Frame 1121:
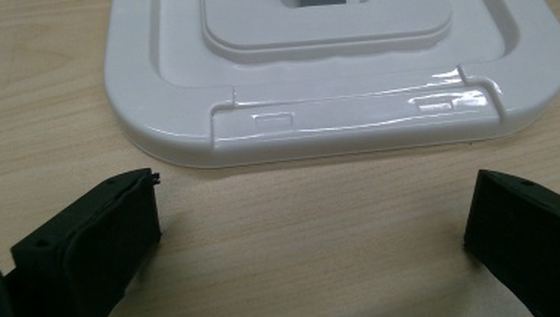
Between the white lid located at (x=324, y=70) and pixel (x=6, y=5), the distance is 149 mm.
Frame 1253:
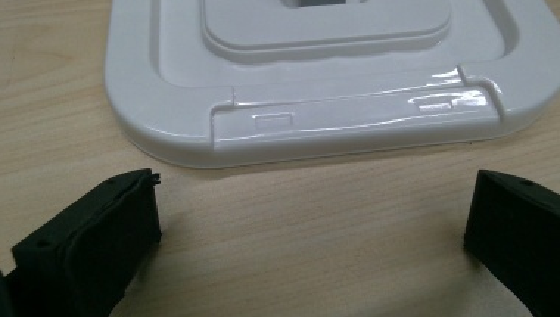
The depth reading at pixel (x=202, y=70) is 119 mm.
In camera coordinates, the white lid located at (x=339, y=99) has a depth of 106 mm.
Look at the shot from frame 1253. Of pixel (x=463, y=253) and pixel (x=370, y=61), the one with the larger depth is pixel (x=370, y=61).
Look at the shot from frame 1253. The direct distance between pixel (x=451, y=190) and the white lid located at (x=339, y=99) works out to 47 mm.
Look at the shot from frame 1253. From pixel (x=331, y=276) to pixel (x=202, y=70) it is 84 mm.
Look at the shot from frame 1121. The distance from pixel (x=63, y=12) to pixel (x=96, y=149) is 78 mm.
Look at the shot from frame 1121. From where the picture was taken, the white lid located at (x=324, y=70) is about 118 mm away.
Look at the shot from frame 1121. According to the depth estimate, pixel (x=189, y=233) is 98 mm from the camera.
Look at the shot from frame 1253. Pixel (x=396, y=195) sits 102 mm from the camera.
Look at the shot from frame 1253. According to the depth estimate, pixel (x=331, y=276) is 91 mm from the camera.
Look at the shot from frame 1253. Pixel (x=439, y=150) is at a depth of 110 mm.
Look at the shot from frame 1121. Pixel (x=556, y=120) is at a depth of 115 mm.
